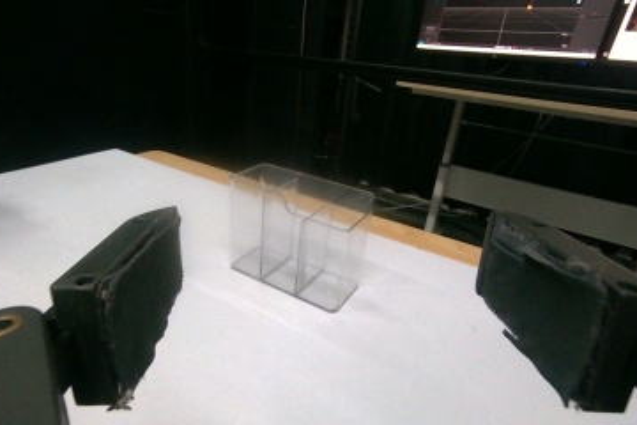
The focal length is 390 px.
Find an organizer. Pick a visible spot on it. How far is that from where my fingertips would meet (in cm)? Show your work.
Where the fingertips would meet: at (321, 234), depth ≈ 11.2 cm
Organizer: at (275, 234), depth ≈ 35.5 cm
Forward = object depth - fingertip depth = 35.5 - 11.2 = 24.3 cm
Right of the fingertips ≈ -2.4 cm
Down from the fingertips ≈ 1.4 cm
Total distance = √(forward² + right² + down²) = √(24.3² + (-2.4)² + 1.4²) = 24.5 cm
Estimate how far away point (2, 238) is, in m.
0.425
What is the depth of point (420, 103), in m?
1.944
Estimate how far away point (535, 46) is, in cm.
128.9
